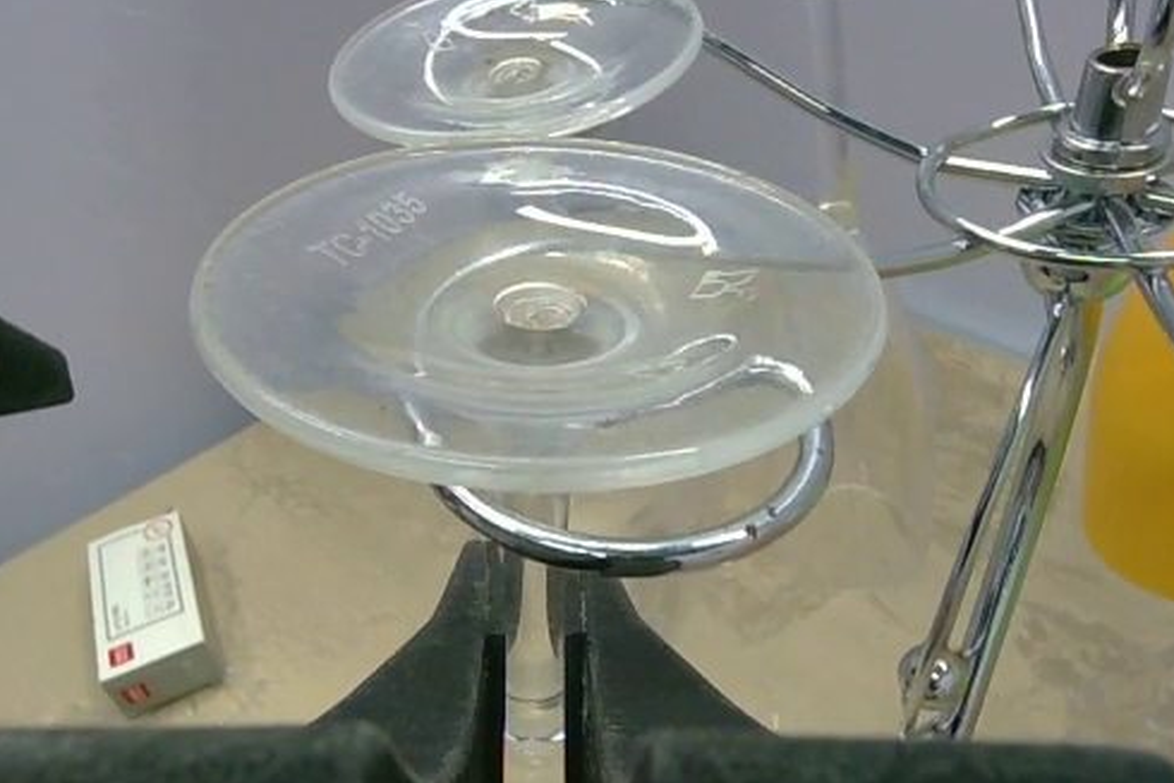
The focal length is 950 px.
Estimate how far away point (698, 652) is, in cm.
48.4
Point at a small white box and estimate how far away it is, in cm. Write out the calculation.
Pixel: (154, 645)
Opposite edges: (94, 628), (198, 600)
Apparent span = √((198 − 94)² + (628 − 600)²) = 108 px
Physical span ≈ 5.7 cm
Depth = focal length × physical span ÷ apparent span = 950 × 5.7 ÷ 108 = 50.1 cm
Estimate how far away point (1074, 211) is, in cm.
15.3
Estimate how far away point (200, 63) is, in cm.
59.2
